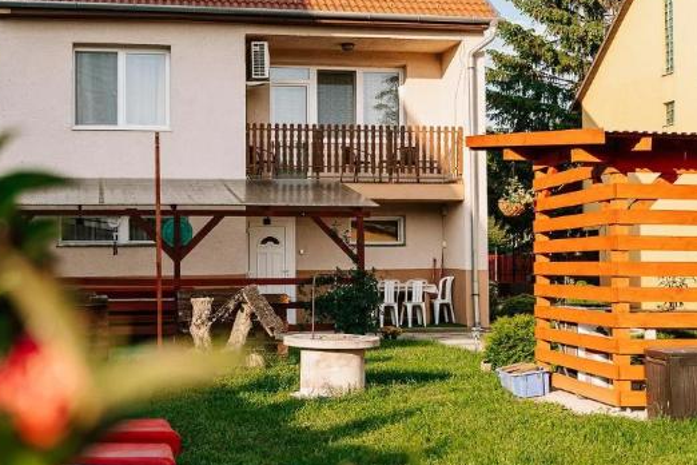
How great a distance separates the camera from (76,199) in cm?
1557

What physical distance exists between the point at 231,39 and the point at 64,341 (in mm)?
18402

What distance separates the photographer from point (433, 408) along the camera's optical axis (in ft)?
32.6

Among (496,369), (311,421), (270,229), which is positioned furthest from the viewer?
(270,229)

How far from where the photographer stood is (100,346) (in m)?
0.78

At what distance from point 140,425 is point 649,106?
67.5 feet

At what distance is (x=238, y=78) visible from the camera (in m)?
18.4

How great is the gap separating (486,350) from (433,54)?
9.86 m

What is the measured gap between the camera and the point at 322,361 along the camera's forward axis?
10.8m

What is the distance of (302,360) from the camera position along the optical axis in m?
10.8

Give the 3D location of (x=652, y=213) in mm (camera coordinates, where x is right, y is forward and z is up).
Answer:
(3141, 10260, 204)

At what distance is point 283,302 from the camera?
16.2 meters

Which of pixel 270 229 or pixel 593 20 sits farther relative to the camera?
pixel 593 20

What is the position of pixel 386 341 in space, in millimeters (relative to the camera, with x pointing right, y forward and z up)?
(654, 17035, -1912)

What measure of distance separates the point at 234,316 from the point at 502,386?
4.77 meters

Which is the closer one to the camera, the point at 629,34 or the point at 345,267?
the point at 345,267

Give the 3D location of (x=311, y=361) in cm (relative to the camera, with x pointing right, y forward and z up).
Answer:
(-42, 1081, -144)

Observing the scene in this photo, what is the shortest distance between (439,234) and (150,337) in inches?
307

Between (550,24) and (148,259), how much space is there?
20.0 meters

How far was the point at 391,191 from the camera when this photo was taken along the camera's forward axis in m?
19.8

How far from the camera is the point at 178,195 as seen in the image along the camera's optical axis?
16246 millimetres

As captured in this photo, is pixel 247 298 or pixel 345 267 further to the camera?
pixel 345 267

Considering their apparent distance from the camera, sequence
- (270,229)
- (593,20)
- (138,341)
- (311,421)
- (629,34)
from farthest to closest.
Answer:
(593,20), (629,34), (270,229), (138,341), (311,421)
